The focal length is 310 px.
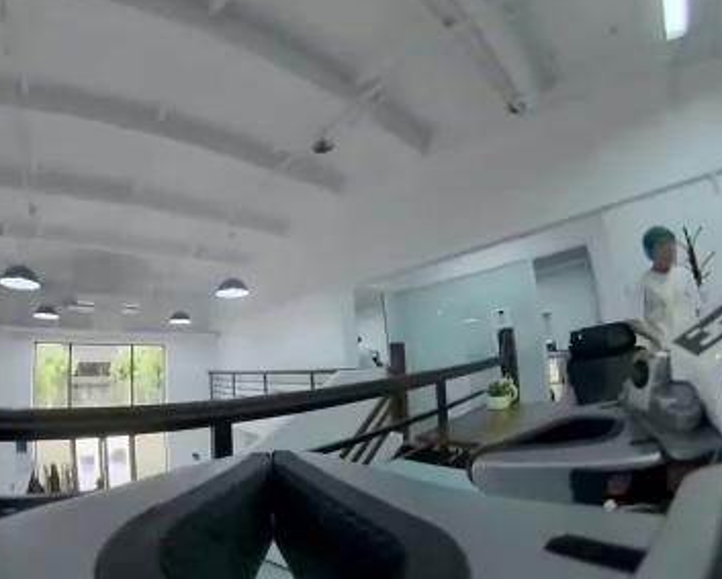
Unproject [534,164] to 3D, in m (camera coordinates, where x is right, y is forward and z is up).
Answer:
(2.005, 3.358, 1.386)

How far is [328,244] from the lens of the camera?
537.3cm

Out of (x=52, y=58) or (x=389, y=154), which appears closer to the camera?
(x=52, y=58)

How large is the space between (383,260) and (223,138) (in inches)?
109.13

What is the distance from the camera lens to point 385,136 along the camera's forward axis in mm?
3840

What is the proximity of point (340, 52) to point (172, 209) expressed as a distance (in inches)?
128.32

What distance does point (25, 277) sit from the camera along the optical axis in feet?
7.242

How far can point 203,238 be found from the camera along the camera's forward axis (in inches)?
202.71

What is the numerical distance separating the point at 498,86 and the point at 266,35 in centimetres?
220.9

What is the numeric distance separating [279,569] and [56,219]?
558.7 centimetres

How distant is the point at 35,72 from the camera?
148.4 cm

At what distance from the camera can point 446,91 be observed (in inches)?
125.33

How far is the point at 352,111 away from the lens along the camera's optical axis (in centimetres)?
314.5

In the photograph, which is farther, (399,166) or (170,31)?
(399,166)

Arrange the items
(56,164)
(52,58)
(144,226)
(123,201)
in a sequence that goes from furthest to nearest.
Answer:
1. (144,226)
2. (123,201)
3. (56,164)
4. (52,58)

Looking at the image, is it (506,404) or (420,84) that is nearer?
(506,404)

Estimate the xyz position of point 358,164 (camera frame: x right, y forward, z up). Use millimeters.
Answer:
(21, 4370, 1792)

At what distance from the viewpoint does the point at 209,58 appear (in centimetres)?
223.6

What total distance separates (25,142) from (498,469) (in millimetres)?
4619

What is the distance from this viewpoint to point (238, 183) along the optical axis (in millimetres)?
4198

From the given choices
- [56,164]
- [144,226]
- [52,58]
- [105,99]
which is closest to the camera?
[52,58]

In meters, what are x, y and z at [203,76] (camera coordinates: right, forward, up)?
(-1.384, 2.401, 2.119)

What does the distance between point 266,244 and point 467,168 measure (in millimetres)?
3951
